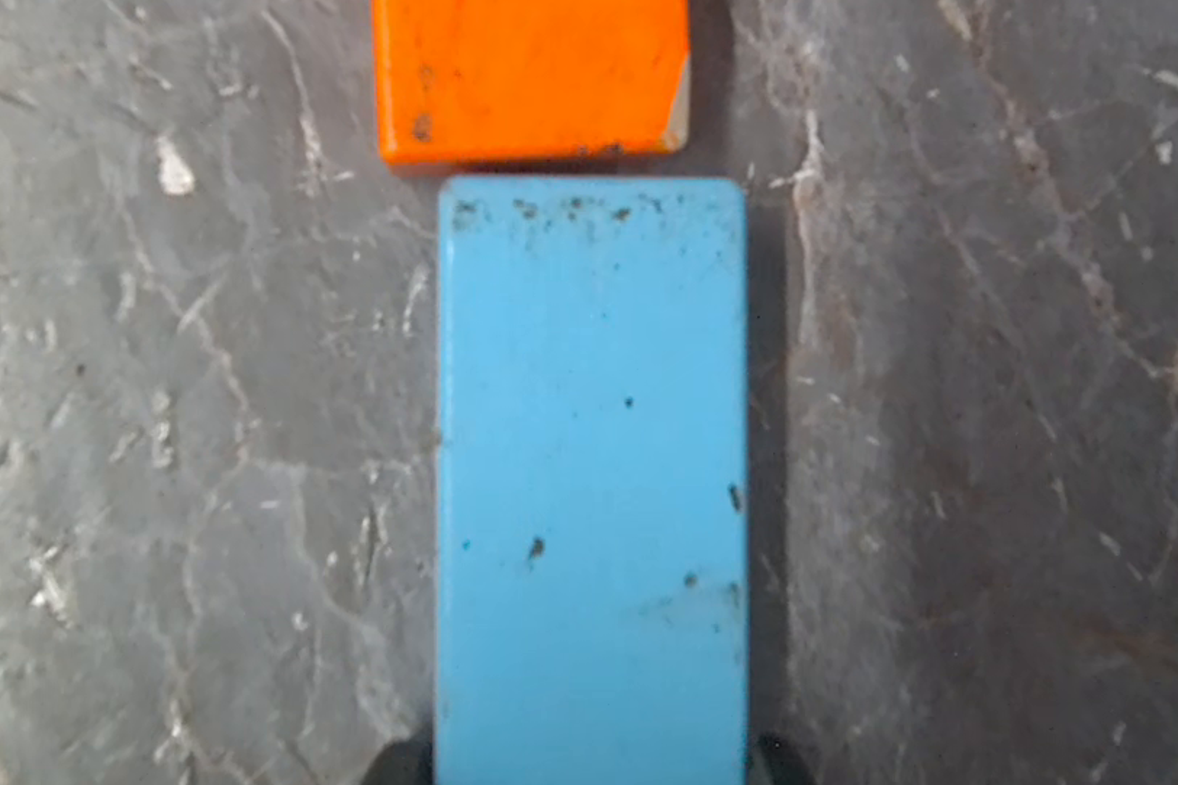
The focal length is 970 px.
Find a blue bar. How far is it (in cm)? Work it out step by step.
Position in the image: (591, 743)
Edge pixels: (438, 670), (746, 669)
Size in pixels = sqrt((746 - 438)**2 + (670 - 669)**2) = 308 px
Actual size ~ 2.8 cm
Distance from the camera = focal length * actual size / size in pixels = 970 * 2.8 / 308 = 8.8 cm
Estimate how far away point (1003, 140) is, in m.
0.109
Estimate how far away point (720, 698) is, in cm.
8.9
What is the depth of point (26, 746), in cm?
9.5
